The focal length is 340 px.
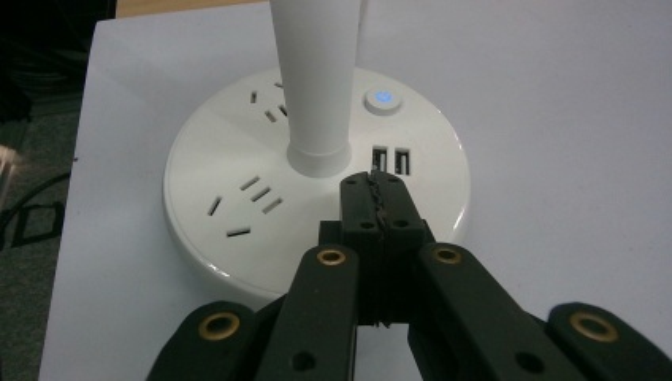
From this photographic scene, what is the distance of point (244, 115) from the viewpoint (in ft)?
0.46

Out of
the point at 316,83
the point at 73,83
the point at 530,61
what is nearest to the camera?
the point at 316,83

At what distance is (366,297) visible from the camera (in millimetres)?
78

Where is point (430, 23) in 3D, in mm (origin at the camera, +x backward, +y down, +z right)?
(-238, -116, 67)

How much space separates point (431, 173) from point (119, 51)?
0.21 m

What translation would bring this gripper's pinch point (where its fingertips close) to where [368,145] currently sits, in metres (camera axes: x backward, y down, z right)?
(-0.018, -0.024, 0.002)

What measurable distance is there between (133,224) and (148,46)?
0.13m

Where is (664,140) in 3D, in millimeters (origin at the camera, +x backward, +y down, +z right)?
(-179, -26, 174)

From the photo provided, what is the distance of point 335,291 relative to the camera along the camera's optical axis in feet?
0.20

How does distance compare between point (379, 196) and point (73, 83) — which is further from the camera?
point (73, 83)

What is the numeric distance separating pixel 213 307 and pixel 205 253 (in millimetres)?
49

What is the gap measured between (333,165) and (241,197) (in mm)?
34

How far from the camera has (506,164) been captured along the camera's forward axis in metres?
0.17

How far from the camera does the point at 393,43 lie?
0.729 feet

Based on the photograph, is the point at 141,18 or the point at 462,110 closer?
the point at 462,110

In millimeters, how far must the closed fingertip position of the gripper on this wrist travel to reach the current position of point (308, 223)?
20

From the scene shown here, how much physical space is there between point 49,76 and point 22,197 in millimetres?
411

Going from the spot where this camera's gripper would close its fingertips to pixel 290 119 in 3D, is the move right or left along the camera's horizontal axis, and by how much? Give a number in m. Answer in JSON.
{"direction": "left", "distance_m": 0.025}

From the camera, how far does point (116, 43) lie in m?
0.21

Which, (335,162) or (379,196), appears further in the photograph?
(335,162)

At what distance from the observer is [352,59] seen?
9.4 cm

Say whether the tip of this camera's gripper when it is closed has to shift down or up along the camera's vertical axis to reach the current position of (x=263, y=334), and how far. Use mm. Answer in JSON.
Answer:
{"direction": "down", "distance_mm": 19}

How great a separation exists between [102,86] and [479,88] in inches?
8.51

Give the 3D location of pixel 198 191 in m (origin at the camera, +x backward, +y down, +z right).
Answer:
(-0.119, 0.001, -0.047)

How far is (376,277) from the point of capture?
0.08 meters

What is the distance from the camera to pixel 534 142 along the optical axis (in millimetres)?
176

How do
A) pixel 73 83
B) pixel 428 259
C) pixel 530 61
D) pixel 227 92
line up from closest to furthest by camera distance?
pixel 428 259, pixel 227 92, pixel 530 61, pixel 73 83
